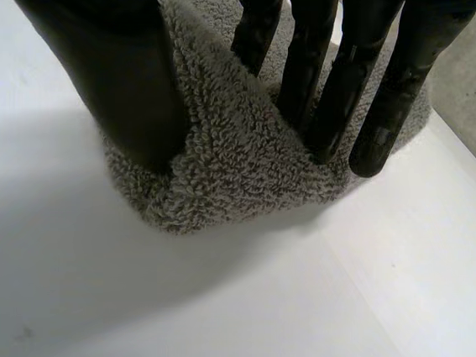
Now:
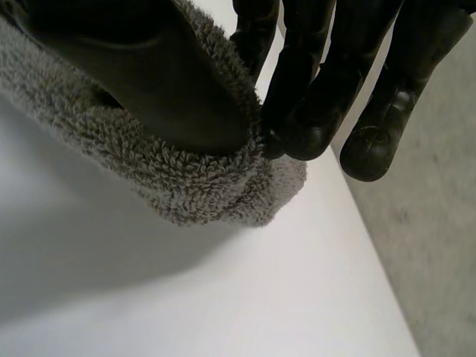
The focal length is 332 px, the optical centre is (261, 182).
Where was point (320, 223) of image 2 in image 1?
[434, 158]
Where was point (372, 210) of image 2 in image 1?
out of view
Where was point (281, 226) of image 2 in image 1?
[402, 163]
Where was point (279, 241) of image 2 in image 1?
[407, 178]
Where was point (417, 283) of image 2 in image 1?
out of view
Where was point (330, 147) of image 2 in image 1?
hidden
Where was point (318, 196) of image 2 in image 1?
[421, 132]
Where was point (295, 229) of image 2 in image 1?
[416, 165]
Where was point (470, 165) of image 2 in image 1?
out of view
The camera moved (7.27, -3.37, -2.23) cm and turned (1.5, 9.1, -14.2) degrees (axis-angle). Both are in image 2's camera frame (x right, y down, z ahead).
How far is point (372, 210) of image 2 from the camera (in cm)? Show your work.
In image 1: out of view, so can't triangulate
Depth ≈ 65.2 cm
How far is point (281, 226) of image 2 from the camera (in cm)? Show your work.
In image 1: (402, 163)
Lens distortion: small
Without the rotation = (402, 163) rotated by (-1.5, -9.1, 14.2) degrees = (343, 199)
Disparity in x = 343 − 281 = 62 px
Pixels from centre = 343 − 261 = 82 px
Depth = (focal length × move right − pixels from centre × move ahead) ÷ disparity = (332 × 7.27 − 82 × (-2.23)) ÷ 62 = (2413.64 − (-182.86)) ÷ 62 = 2596.5 ÷ 62 = 41.9 cm
